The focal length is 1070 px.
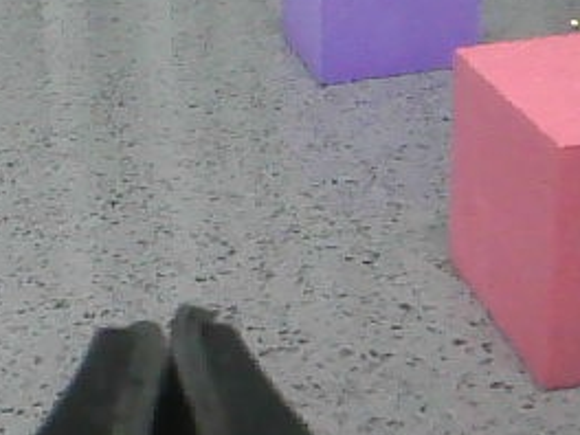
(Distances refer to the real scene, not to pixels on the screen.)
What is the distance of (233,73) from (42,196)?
0.376ft

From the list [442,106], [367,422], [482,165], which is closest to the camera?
[367,422]

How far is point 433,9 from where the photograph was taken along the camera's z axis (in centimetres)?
39.9

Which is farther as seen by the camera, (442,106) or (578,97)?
(442,106)

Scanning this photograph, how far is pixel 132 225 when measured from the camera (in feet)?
1.03

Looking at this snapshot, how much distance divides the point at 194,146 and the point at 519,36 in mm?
155

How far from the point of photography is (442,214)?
0.31m

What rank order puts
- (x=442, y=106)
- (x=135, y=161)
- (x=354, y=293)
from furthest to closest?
(x=442, y=106) > (x=135, y=161) > (x=354, y=293)

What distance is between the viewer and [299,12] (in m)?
0.42

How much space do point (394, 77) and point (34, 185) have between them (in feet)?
0.47

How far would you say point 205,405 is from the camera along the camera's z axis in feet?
0.33

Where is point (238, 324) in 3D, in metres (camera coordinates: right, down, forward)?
(-0.013, 0.026, 0.268)

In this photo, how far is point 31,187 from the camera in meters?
0.34

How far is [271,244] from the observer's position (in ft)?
0.99

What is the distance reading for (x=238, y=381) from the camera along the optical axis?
0.341 feet

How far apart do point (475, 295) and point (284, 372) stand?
0.183 ft

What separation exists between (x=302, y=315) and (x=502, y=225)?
53 mm

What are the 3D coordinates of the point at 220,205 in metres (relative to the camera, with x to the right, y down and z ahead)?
(-0.021, -0.004, 0.324)

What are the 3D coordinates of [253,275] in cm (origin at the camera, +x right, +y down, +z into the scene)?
(-1.0, 1.5, 28.9)

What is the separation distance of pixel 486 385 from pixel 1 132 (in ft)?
0.68

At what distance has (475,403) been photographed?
0.791 ft

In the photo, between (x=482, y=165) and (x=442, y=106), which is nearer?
(x=482, y=165)

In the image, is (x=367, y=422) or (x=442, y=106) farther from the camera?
(x=442, y=106)
